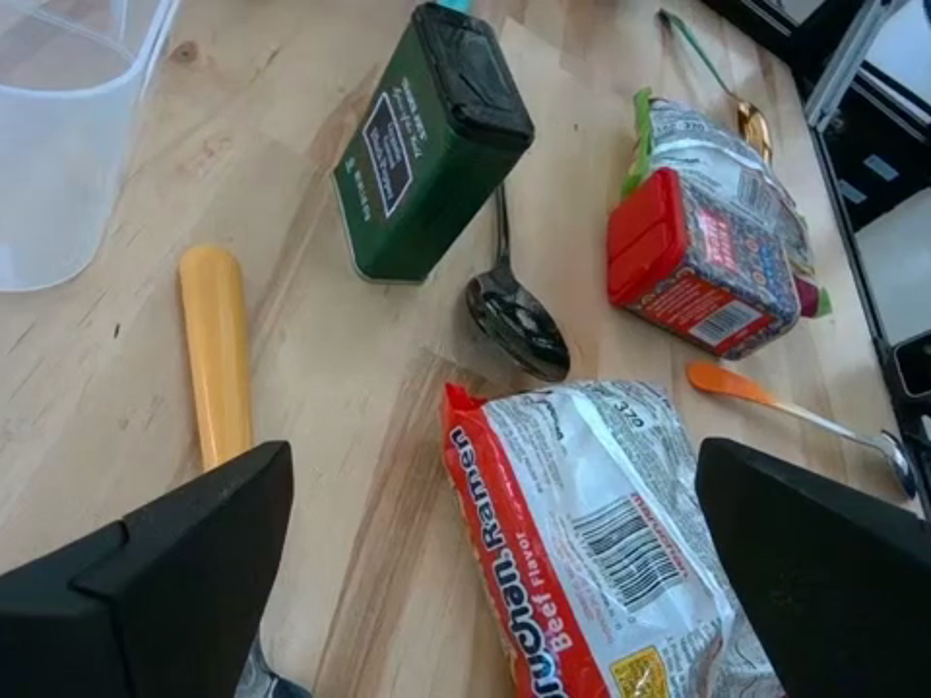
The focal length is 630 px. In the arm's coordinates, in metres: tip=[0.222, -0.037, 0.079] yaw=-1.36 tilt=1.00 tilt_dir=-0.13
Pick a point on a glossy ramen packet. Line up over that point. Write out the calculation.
Glossy ramen packet: pixel (590, 534)
Spot straight below the gripper: (319, 580)
Offset right in the picture ≈ 0.069 m
Offset up in the picture ≈ 0.012 m
Picture right, in the arm's axes = (cos(yaw), sin(yaw)) = (cos(-1.36), sin(-1.36)) = (0.209, -0.978)
Picture up, in the arm's axes = (-sin(yaw), cos(yaw)) = (0.978, 0.209)
Move = offset right × picture right + offset up × picture up = 0.069 × (0.209, -0.978) + 0.012 × (0.978, 0.209) = (0.026, -0.065) m
New position = tip + move = (0.222, -0.037) + (0.026, -0.065) = (0.248, -0.102) m
Distance to move = √(0.026² + (-0.065)²) = 0.070 m
Already lined up (within 0.02 m)? 0.070 ≥ 0.02, so no
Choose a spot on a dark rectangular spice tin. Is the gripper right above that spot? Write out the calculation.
Dark rectangular spice tin: pixel (431, 140)
Spot straight below the gripper: (319, 580)
Offset right in the picture ≈ 0.002 m
Offset up in the picture ≈ 0.123 m
Picture right, in the arm's axes = (cos(yaw), sin(yaw)) = (cos(-1.36), sin(-1.36)) = (0.209, -0.978)
Picture up, in the arm's axes = (-sin(yaw), cos(yaw)) = (0.978, 0.209)
Move = offset right × picture right + offset up × picture up = 0.002 × (0.209, -0.978) + 0.123 × (0.978, 0.209) = (0.121, 0.024) m
New position = tip + move = (0.222, -0.037) + (0.121, 0.024) = (0.343, -0.013) m
Distance to move = √(0.121² + 0.024²) = 0.123 m
Lined up (within 0.02 m)? 0.123 ≥ 0.02, so no
